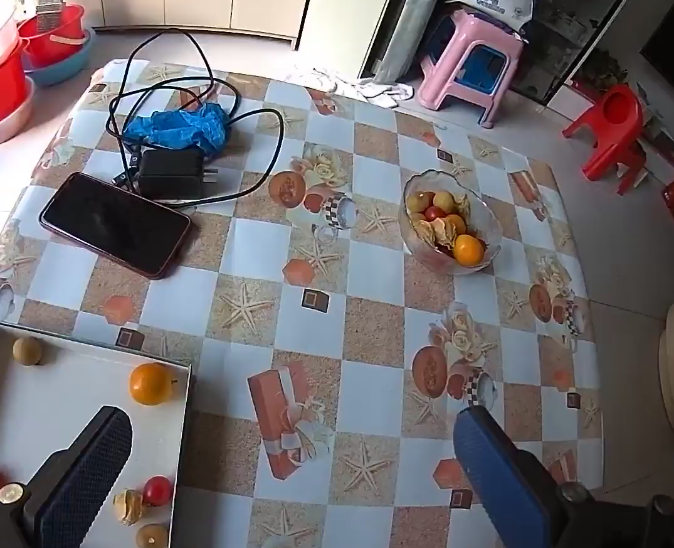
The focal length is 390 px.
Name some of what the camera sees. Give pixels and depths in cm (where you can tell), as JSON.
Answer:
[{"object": "glass bowl", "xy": [489, 242]}, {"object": "pale round fruit", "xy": [27, 351], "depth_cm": 23.4}, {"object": "papery husked fruit", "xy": [129, 506], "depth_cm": 20.8}, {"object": "orange", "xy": [150, 383], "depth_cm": 25.1}, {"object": "table", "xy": [363, 274], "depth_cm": 38.2}, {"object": "tray", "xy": [175, 499], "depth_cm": 22.4}]

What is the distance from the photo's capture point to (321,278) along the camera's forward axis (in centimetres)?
36.6

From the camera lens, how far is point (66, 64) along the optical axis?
990 mm

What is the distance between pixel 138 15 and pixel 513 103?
182.3cm

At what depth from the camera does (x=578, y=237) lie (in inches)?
56.44

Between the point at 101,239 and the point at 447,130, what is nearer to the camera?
the point at 101,239

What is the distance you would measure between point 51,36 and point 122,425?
1.450 metres

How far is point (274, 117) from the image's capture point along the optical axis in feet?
1.477

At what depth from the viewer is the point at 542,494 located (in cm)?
6.3

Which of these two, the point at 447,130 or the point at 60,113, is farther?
the point at 60,113

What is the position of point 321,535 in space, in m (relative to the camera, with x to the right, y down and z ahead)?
(-0.007, 0.211, 0.261)

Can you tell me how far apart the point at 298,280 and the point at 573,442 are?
0.374m

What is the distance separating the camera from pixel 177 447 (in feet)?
0.851

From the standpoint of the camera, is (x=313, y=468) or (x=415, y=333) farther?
(x=415, y=333)

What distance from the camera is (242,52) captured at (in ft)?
4.323

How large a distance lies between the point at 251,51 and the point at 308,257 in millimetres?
1332

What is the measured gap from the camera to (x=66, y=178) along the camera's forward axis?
33.3cm

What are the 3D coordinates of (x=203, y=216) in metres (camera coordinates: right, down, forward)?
(-0.131, -0.058, 0.362)
